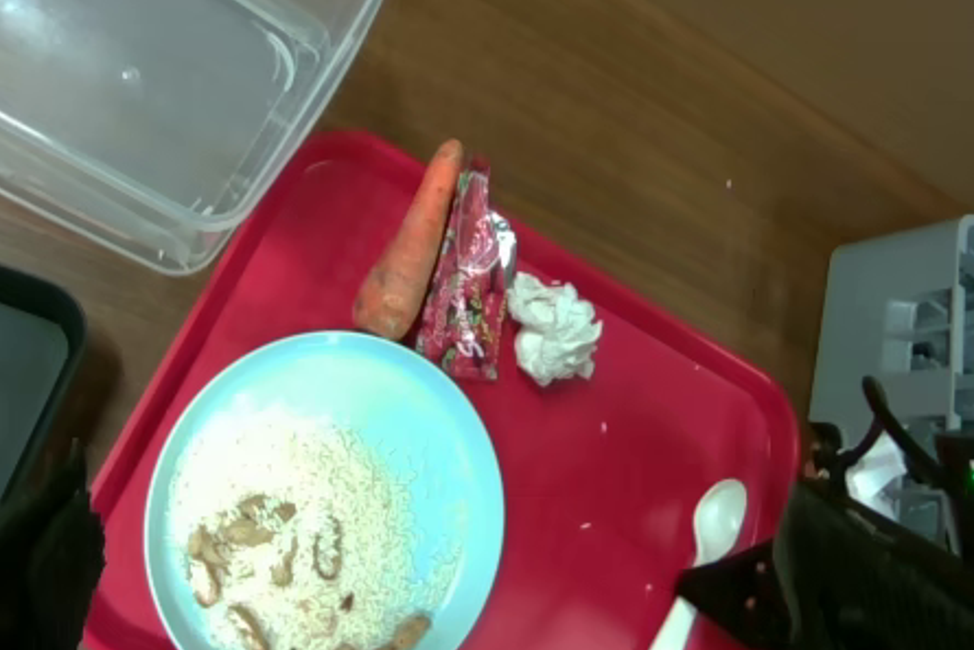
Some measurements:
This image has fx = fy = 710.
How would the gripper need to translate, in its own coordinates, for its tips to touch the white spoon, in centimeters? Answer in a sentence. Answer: Expressed in the hand's own frame, the displacement to the white spoon is 18.0 cm right, 28.0 cm down and 26.9 cm forward.
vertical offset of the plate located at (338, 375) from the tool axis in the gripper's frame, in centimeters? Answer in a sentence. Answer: The up/down offset of the plate located at (338, 375) from the tool axis, in gripper coordinates, is 15.2 cm down.
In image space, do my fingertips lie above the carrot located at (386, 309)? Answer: No.
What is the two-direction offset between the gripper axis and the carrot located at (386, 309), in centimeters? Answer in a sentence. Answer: The sideways and vertical offset from the gripper's axis to the carrot located at (386, 309) is 2.9 cm left and 11.8 cm down.
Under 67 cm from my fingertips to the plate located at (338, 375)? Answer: yes
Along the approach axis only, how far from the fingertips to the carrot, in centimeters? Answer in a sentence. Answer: The along-axis distance from the fingertips to the carrot works out to 26.3 cm.
